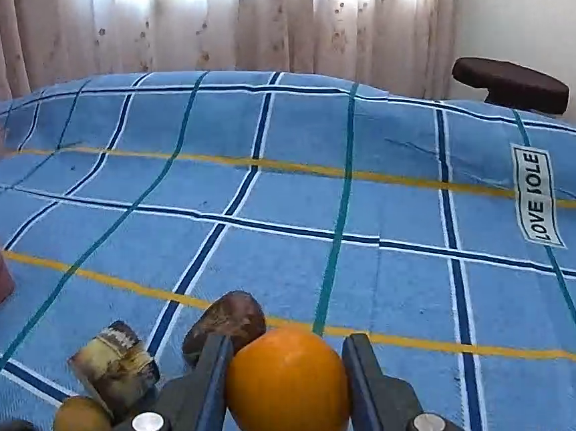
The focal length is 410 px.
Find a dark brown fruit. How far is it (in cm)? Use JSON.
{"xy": [228, 322], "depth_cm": 17.2}
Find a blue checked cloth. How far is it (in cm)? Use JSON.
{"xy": [413, 207], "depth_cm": 28.7}
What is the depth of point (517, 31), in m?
1.816
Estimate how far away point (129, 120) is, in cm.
38.4
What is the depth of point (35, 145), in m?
0.409
